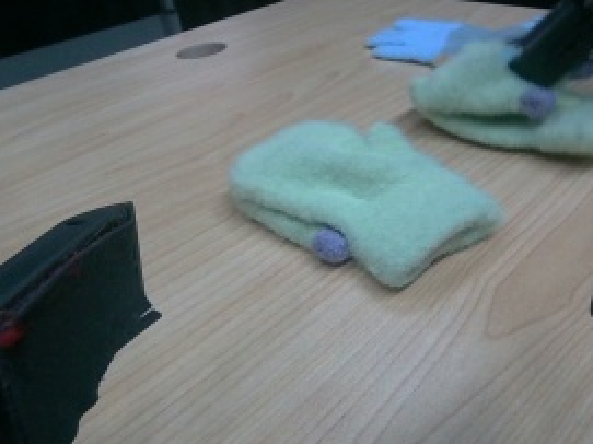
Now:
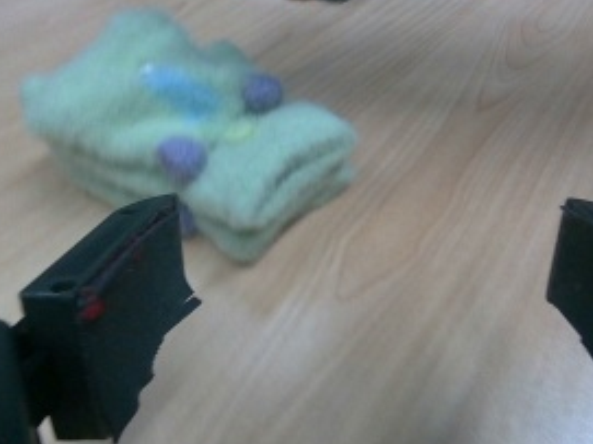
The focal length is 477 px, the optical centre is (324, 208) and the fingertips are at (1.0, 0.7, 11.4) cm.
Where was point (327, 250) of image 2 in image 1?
[475, 290]
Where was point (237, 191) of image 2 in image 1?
[390, 240]
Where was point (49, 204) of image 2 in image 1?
[218, 226]
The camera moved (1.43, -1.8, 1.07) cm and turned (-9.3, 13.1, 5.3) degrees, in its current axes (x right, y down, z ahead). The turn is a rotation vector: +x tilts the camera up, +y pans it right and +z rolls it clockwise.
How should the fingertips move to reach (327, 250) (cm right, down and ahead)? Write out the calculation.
Same point in image 1: (475, 290)
Lens distortion: small
Corrected for the turn = (475, 290) rotated by (9.3, -13.1, -5.3) degrees = (363, 201)
Shift in y = 201 - 250 = -49 px
Pixels from centre = 201 - 208 = -7 px
Depth = (focal length * move down - pixels from centre * move ahead) / shift = (477 * (-1.8) - (-7) * 1.07) / (-49) = (-858.6 - (-7.49)) / (-49) = -851.11 / (-49) = 17.4 cm
Right of the camera = (x - centre x) * depth / focal length = (327 - 324) * 17.4 / 477 = 0.1 cm
Down from the camera = (y - centre y) * depth / focal length = (250 - 208) * 17.4 / 477 = 1.5 cm
Offset = (right, down, depth) - fingertips = (0.1, 1.5, 17.4) - (1.0, 0.7, 11.4) = (-0.9, 0.8, 6.0) cm
Between the fingers? no
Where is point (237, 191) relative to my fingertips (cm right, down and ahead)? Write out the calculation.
Same point in image 1: (390, 240)
Lens distortion: small
Corrected for the turn = (390, 240) rotated by (9.3, -13.1, -5.3) degrees = (279, 161)
Shift in x = 279 - 237 = 42 px
Pixels from centre = 279 - 324 = -45 px
Depth = (focal length * move right - pixels from centre * move ahead) / shift = (477 * 1.43 - (-45) * 1.07) / 42 = (682.11 - (-48.15)) / 42 = 730.26 / 42 = 17.4 cm
Right of the camera = (x - centre x) * depth / focal length = (237 - 324) * 17.4 / 477 = -3.2 cm
Down from the camera = (y - centre y) * depth / focal length = (191 - 208) * 17.4 / 477 = -0.6 cm
Offset = (right, down, depth) - fingertips = (-3.2, -0.6, 17.4) - (1.0, 0.7, 11.4) = (-4.2, -1.3, 6.0) cm
Between the fingers? no
